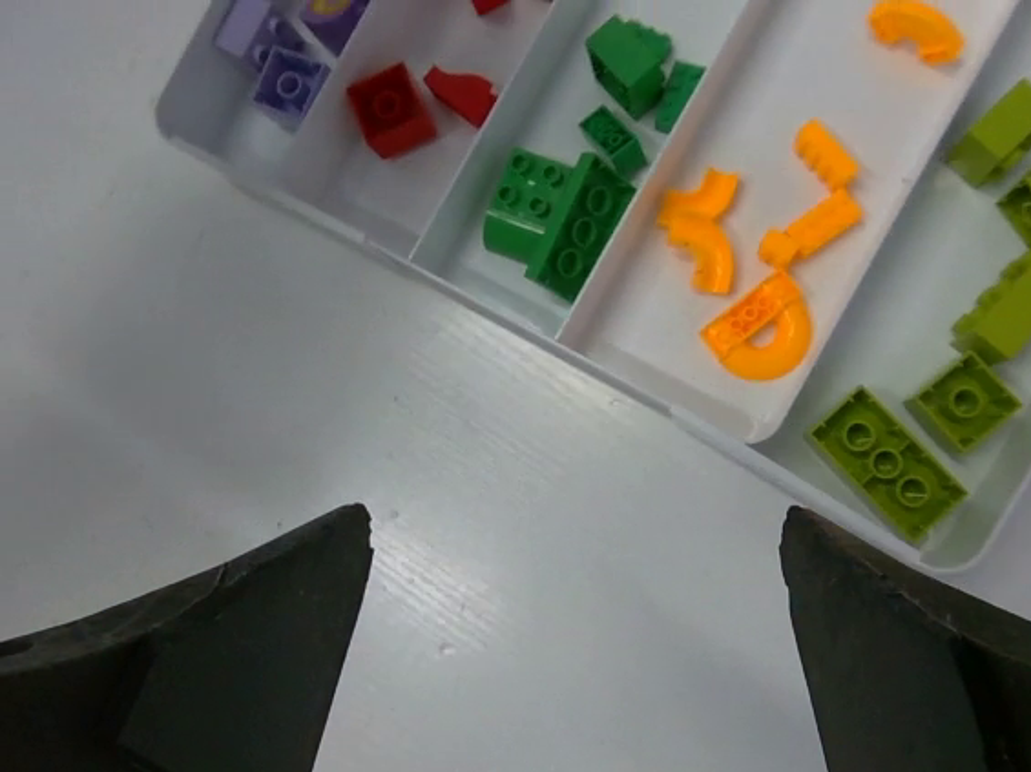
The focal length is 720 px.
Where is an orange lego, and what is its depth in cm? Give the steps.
Location: (825, 156)
Endpoints: (802, 130), (849, 183)
Apparent size = sqrt((849 - 802)^2 + (183 - 130)^2) = 71 px
Actual size ≈ 3.3 cm
Depth = focal length * actual size / apparent size = 720 * 3.3 / 71 = 33.5 cm
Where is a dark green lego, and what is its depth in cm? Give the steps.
Location: (968, 402)
Endpoints: (931, 434), (997, 376)
Apparent size = sqrt((997 - 931)^2 + (434 - 376)^2) = 88 px
Actual size ≈ 3.5 cm
Depth = focal length * actual size / apparent size = 720 * 3.5 / 88 = 28.6 cm
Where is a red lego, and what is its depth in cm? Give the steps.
Location: (395, 119)
Endpoints: (372, 76), (410, 151)
Apparent size = sqrt((410 - 372)^2 + (151 - 76)^2) = 84 px
Actual size ≈ 3.9 cm
Depth = focal length * actual size / apparent size = 720 * 3.9 / 84 = 33.4 cm
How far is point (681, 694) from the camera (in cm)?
33.4
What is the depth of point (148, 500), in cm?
38.3
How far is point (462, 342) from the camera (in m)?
0.362
